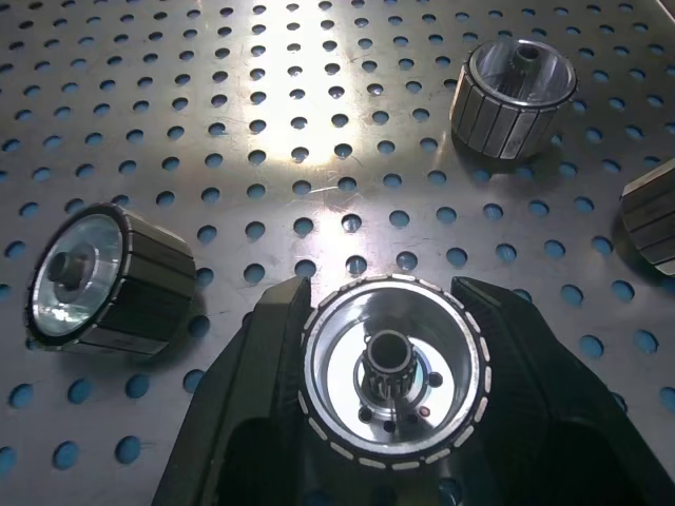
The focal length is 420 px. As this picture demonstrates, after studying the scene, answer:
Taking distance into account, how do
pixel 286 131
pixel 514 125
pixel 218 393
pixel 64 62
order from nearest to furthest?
1. pixel 218 393
2. pixel 514 125
3. pixel 286 131
4. pixel 64 62

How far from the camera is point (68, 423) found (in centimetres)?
10.9

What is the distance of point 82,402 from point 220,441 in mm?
74

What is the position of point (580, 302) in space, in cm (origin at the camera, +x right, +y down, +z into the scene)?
(7.1, 1.4, 12.0)

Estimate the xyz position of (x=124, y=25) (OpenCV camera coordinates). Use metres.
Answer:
(-0.101, -0.110, 0.196)

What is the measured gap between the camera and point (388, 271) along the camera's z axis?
12.7 centimetres

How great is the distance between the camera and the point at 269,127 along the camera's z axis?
16.1 cm

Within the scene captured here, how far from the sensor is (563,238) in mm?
130

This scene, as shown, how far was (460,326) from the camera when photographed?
3.37 inches

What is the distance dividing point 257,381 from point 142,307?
0.05m

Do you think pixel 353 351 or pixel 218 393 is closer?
pixel 218 393

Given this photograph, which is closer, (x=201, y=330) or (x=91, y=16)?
(x=201, y=330)

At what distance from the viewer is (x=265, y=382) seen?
70 millimetres

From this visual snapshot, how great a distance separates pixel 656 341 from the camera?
11.3cm

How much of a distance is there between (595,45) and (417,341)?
0.17 meters

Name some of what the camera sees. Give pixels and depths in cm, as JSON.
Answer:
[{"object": "metal rollers", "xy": [393, 384], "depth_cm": 8.3}]

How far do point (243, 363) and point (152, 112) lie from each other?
0.443 feet

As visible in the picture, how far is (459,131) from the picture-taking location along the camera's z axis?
15.1cm
